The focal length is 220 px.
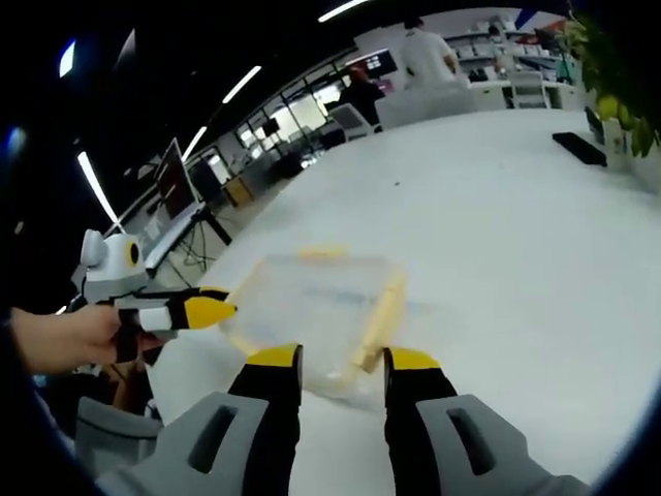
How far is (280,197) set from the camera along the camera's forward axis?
73.2 centimetres

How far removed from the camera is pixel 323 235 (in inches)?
15.11

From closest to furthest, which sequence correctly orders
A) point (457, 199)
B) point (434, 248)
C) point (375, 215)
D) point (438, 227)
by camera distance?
1. point (434, 248)
2. point (438, 227)
3. point (457, 199)
4. point (375, 215)

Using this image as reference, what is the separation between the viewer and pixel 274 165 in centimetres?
463.0

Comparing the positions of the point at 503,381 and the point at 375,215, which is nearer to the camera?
the point at 503,381

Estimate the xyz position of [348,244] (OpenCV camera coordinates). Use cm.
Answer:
(1.3, -1.0, 32.7)

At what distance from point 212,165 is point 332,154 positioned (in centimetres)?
498.7

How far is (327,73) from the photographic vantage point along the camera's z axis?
12.953 feet

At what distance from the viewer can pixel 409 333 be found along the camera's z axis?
0.589 feet

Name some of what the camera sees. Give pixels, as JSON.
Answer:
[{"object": "long latch", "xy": [376, 316]}, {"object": "container", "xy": [310, 299]}]

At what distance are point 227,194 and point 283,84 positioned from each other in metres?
3.091

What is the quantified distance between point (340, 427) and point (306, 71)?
19.630ft

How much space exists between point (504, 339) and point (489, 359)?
0.070ft

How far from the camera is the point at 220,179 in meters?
4.625

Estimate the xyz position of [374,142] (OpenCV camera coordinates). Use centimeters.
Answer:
(13.7, -43.0, 78.4)

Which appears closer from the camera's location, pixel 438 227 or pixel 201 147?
pixel 438 227

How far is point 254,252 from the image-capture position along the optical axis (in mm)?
474

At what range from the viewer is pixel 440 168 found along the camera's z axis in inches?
14.90
